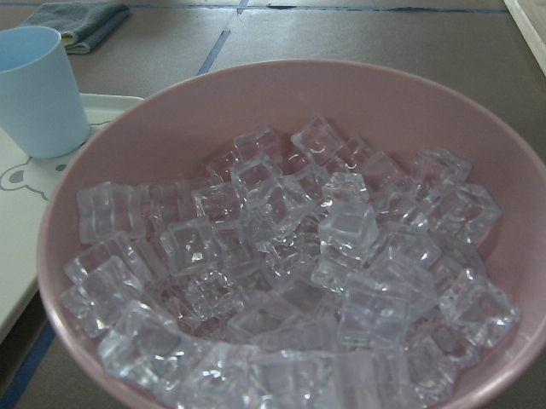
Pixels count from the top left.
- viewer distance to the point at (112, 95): 38 cm
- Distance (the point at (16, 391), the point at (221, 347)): 16 cm
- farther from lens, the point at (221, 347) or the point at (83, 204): The point at (83, 204)
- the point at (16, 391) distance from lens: 21 cm
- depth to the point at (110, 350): 12 cm
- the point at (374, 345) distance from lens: 15 cm
